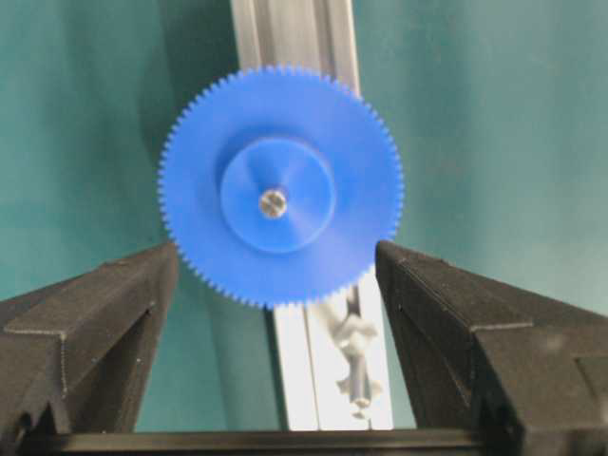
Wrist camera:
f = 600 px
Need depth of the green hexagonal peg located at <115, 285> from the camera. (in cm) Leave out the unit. not found
Along the viewing direction, how far away is the spot at <17, 215>, in cm? Leave out the unit. 37.8
Give a pixel on a gear, and its distance along the optical axis in cm. <282, 185>, 29.9 cm
